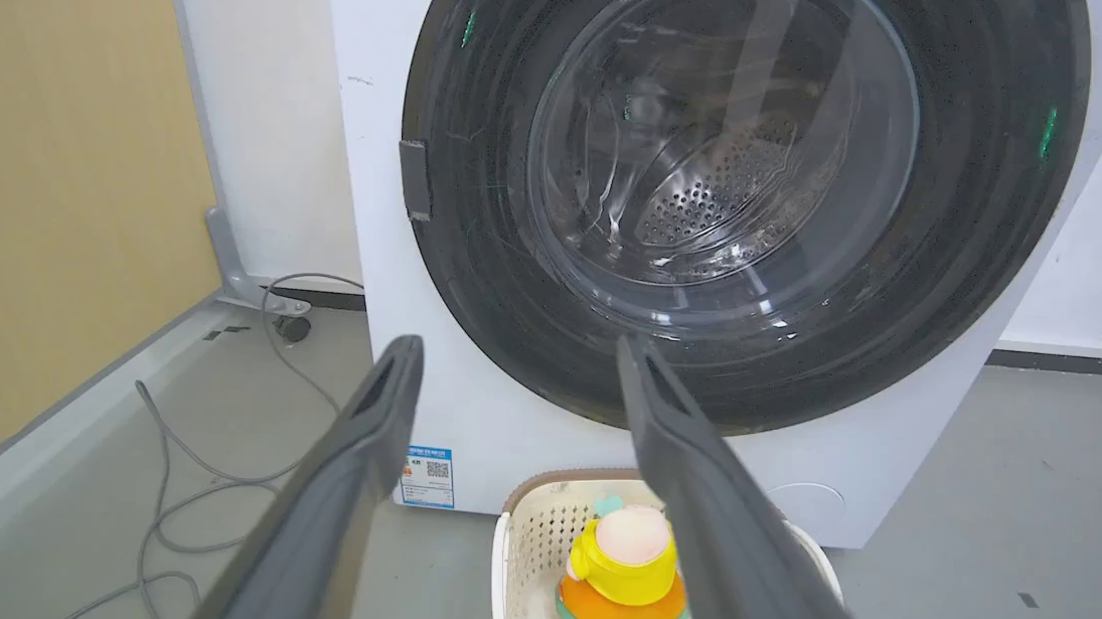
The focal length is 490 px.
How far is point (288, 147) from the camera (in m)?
0.96
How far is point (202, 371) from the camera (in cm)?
93.0
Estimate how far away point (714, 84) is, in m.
0.40
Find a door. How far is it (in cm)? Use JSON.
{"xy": [745, 173], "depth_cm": 44.0}
